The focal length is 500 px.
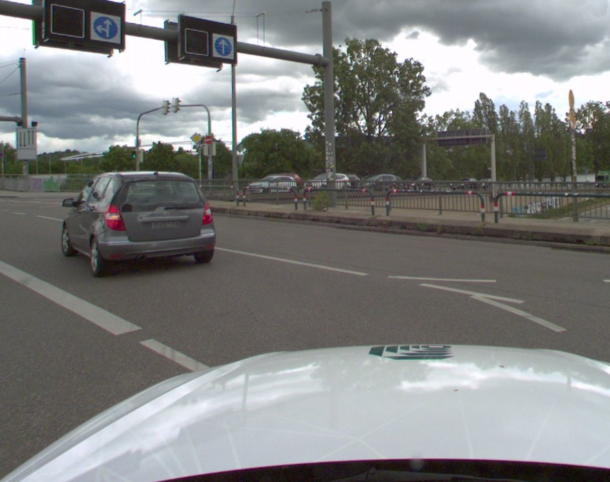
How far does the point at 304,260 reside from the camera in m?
8.87

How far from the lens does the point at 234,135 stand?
110ft

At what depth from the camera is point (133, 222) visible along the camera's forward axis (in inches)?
305

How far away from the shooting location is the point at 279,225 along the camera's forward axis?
50.2 feet

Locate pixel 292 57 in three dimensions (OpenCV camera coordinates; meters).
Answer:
(-0.41, -6.44, 17.51)

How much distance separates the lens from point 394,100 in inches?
2463

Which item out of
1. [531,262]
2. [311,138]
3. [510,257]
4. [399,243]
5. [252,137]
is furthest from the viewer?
[311,138]

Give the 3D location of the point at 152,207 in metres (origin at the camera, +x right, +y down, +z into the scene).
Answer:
(-2.14, -0.52, 7.90)

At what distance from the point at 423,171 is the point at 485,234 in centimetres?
5654

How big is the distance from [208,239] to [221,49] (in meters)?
9.30

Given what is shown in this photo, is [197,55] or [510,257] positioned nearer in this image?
[510,257]

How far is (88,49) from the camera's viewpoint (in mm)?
13633

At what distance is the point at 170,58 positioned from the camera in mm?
15429

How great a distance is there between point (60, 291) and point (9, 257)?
14.4 ft

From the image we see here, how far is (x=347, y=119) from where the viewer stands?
5985cm

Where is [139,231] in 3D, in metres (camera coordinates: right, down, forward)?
(-2.27, -0.18, 7.82)

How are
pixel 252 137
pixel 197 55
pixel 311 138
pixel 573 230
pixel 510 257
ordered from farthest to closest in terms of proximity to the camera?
pixel 311 138 > pixel 252 137 > pixel 197 55 > pixel 573 230 > pixel 510 257

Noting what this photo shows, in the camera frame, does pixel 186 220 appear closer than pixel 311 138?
Yes

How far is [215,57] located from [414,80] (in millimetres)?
53172

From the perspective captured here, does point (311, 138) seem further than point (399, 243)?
Yes

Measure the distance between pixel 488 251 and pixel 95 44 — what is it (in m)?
11.0

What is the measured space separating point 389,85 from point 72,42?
53059 millimetres

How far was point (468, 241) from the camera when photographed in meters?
10.3
